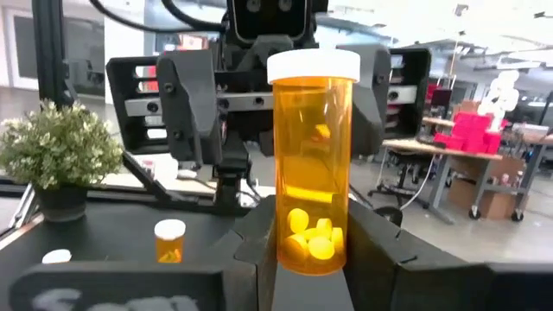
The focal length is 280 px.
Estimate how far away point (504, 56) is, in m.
4.797
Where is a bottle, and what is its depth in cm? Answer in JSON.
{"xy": [312, 73], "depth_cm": 7.6}
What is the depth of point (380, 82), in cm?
14.8
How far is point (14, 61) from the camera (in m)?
4.602
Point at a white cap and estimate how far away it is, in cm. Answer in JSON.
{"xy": [334, 63], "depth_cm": 7.7}
